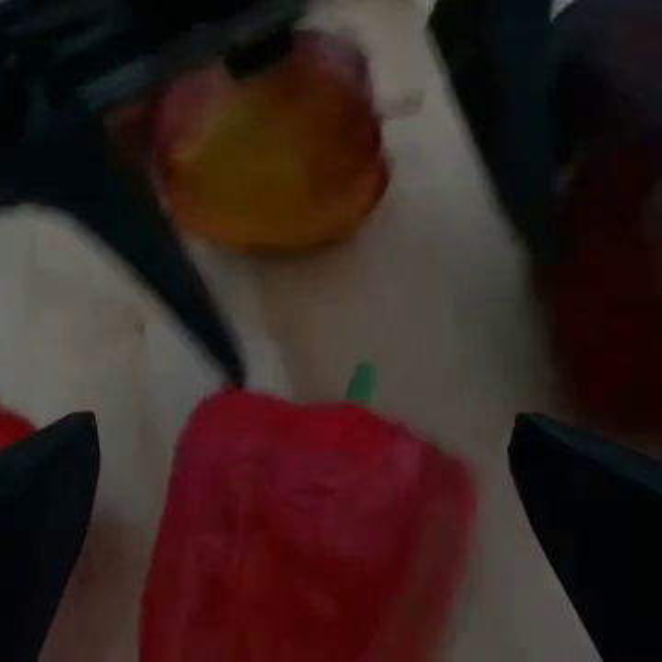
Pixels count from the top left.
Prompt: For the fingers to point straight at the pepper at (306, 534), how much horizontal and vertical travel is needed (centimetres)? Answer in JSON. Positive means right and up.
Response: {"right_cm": -0.1, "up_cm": -2.1}

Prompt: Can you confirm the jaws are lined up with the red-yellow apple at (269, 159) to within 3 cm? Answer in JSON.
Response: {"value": false}

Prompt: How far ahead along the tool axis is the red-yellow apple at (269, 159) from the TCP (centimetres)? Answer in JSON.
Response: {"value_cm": 10.3}

